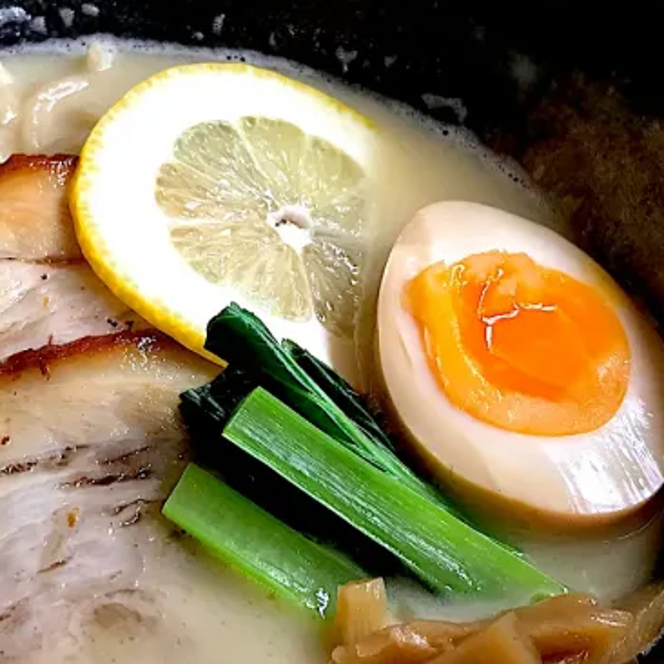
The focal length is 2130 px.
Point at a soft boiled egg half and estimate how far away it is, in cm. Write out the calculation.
Position in the image: (521, 367)
Endpoints: (405, 225), (637, 508)
Span in pixels = √((637 − 405)² + (508 − 225)²) = 366 px
Physical span ≈ 5.4 cm
Distance = focal length × physical span / span in pixels = 2130 × 5.4 / 366 = 31.4 cm
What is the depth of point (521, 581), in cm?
29.4
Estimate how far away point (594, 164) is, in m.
0.34
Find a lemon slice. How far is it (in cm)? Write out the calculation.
Position in the image: (231, 204)
Endpoints: (89, 135), (358, 265)
Span in pixels = √((358 − 89)² + (265 − 135)²) = 299 px
Physical span ≈ 4.7 cm
Distance = focal length × physical span / span in pixels = 2130 × 4.7 / 299 = 33.5 cm
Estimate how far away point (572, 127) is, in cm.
34.4
